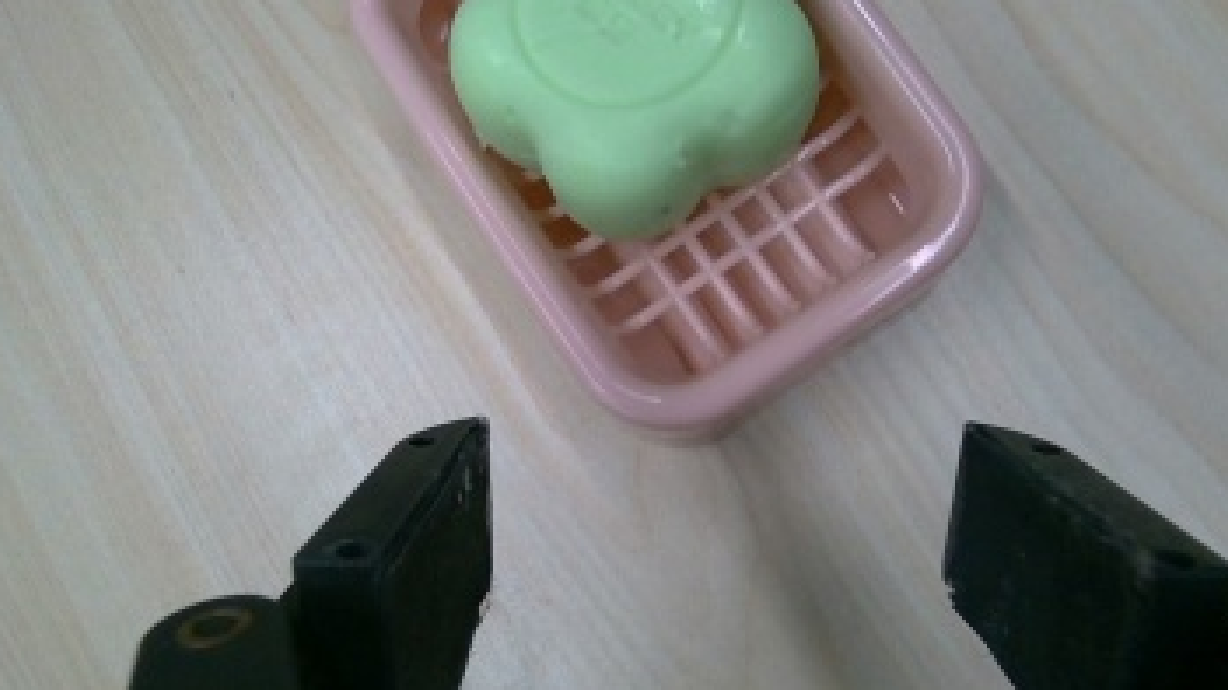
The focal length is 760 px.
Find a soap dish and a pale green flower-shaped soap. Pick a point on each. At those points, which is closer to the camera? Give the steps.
Soap dish: at (694, 316), depth ≈ 15.6 cm
Pale green flower-shaped soap: at (638, 92), depth ≈ 12.3 cm
Compare the depths: 12.3 < 15.6
Closer to the camera: pale green flower-shaped soap
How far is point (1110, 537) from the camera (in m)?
0.069
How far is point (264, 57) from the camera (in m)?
0.189
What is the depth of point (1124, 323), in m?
0.162
